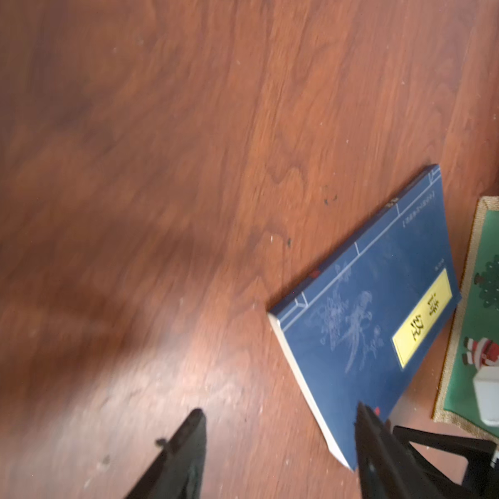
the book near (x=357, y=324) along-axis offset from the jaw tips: 8.4 cm
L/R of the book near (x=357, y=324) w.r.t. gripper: right
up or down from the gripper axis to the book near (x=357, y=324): down
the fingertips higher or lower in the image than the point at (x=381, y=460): higher
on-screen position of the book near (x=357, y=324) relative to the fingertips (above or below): above
